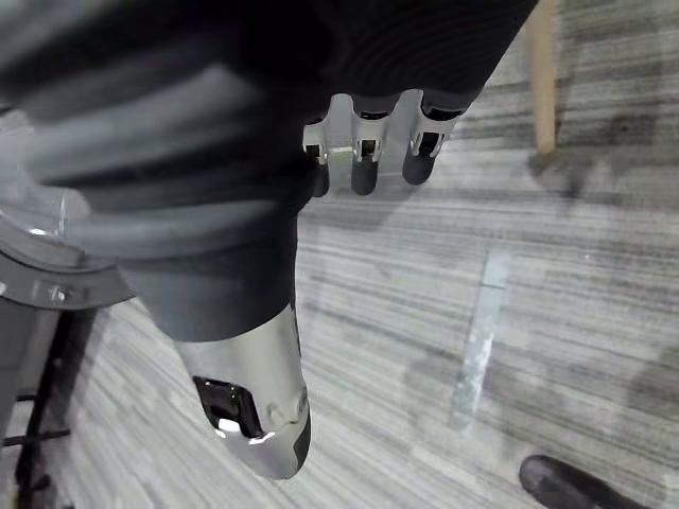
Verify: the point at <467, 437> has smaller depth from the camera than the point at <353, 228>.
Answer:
Yes
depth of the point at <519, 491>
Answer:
502 mm
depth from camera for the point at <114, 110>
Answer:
41 mm
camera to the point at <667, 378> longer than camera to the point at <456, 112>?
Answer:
Yes
